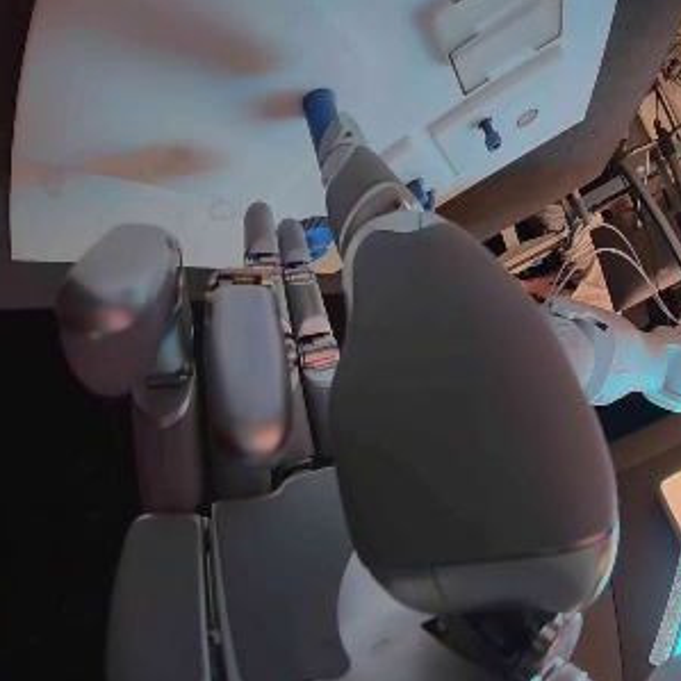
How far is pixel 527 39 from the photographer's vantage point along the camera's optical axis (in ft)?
0.358

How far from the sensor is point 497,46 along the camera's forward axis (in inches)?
4.45

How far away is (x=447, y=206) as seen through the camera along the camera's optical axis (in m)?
0.368

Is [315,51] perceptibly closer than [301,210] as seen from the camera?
Yes

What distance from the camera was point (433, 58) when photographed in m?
0.136

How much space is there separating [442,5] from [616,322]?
0.379 meters

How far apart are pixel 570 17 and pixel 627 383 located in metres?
0.387

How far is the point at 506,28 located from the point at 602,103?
0.852 feet

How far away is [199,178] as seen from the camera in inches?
6.81

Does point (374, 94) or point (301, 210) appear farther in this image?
point (301, 210)

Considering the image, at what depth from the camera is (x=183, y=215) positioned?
0.658ft

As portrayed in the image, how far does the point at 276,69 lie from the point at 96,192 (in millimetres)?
125

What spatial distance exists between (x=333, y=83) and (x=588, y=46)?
0.202 meters

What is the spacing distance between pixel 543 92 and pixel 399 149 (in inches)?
5.10

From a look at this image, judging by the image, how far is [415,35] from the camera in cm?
11.9

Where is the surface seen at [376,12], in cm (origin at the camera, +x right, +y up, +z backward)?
(1.4, 11.7, -10.3)

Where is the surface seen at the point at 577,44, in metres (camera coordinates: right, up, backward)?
(0.170, 0.166, -0.133)

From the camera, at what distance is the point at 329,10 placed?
0.322 feet

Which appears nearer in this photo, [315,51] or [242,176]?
[315,51]

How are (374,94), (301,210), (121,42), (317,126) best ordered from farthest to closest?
(301,210) → (374,94) → (317,126) → (121,42)

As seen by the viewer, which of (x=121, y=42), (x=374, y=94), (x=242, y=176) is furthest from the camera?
(x=242, y=176)

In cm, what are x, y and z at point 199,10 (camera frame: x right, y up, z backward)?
(-5.7, 9.7, -8.1)

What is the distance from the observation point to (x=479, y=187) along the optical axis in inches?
13.66
